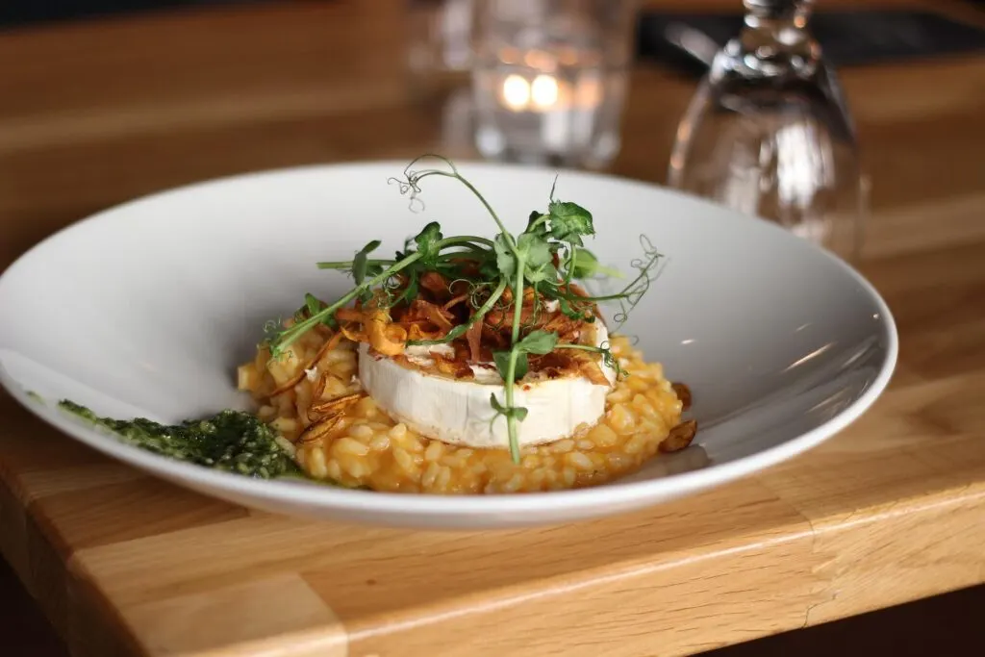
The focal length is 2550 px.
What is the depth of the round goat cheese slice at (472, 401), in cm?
82.7
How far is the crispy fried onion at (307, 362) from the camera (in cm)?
85.3
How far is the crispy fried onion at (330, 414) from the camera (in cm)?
83.6
